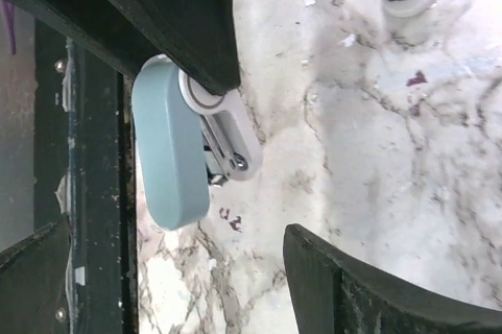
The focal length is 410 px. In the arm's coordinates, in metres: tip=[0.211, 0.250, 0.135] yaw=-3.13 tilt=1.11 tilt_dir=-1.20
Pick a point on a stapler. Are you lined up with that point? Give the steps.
Stapler: pixel (171, 151)
Going straight down, the gripper lands at: (181, 234)
Offset right in the picture: about 0.003 m
Offset up in the picture: about 0.030 m
Picture right, in the arm's axes = (cos(yaw), sin(yaw)) = (cos(-3.13), sin(-3.13)) = (-1.000, -0.012)
Picture up, in the arm's axes = (-sin(yaw), cos(yaw)) = (0.012, -1.000)
Move = offset right * picture right + offset up * picture up = 0.003 * (-1.000, -0.012) + 0.030 * (0.012, -1.000) = (-0.003, -0.030) m
Goal = tip + move = (0.211, 0.250) + (-0.003, -0.030) = (0.208, 0.220) m
Length of the move = sqrt((-0.003)^2 + (-0.030)^2) = 0.030 m
Lined up (within 0.02 m)? 0.030 >= 0.02, so no
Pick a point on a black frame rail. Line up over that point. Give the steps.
Black frame rail: pixel (98, 242)
Going straight down, the gripper lands at: (181, 234)
Offset right in the picture: about -0.187 m
Offset up in the picture: about -0.006 m
Picture right, in the arm's axes = (cos(yaw), sin(yaw)) = (cos(-3.13), sin(-3.13)) = (-1.000, -0.012)
Picture up, in the arm's axes = (-sin(yaw), cos(yaw)) = (0.012, -1.000)
Move = offset right * picture right + offset up * picture up = -0.187 * (-1.000, -0.012) + (-0.006) * (0.012, -1.000) = (0.187, 0.008) m
Goal = tip + move = (0.211, 0.250) + (0.187, 0.008) = (0.398, 0.258) m
Length of the move = sqrt(0.187^2 + 0.008^2) = 0.187 m
Lined up to begin with (within 0.02 m)? 0.187 >= 0.02, so no
